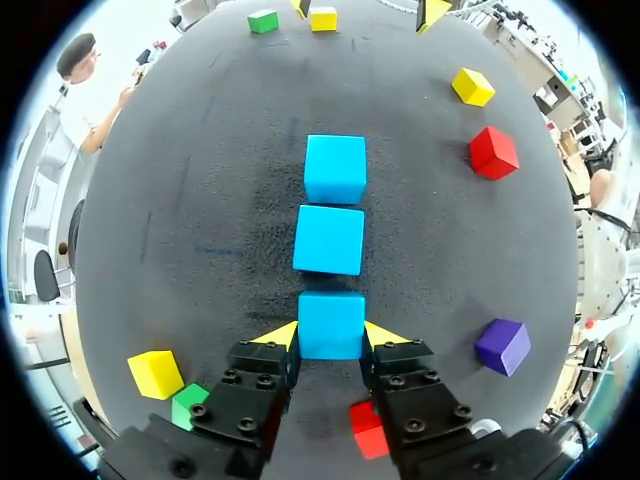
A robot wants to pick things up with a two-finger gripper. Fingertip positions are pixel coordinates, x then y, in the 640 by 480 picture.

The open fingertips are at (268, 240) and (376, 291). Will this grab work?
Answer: Yes

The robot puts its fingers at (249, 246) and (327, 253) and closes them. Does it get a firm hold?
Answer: No

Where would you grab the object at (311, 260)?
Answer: [[280, 239], [375, 251]]

